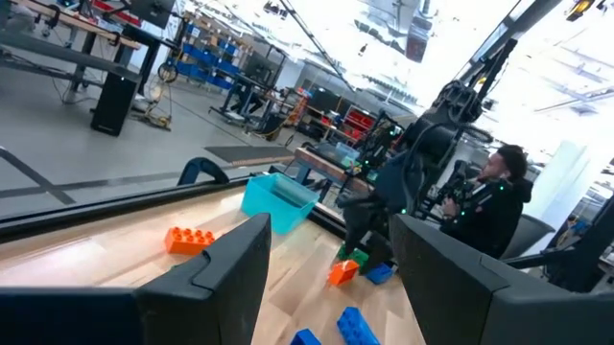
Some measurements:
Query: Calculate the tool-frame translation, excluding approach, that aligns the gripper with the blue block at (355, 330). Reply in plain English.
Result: Go 1.9 inches right and 10.7 inches down.
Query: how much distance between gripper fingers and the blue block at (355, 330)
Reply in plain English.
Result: About 13.8 inches straight-line.
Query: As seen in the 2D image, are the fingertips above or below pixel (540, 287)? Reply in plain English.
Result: The fingertips appear above pixel (540, 287) in the 2D image.
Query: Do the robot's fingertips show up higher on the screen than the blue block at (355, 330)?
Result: Yes.
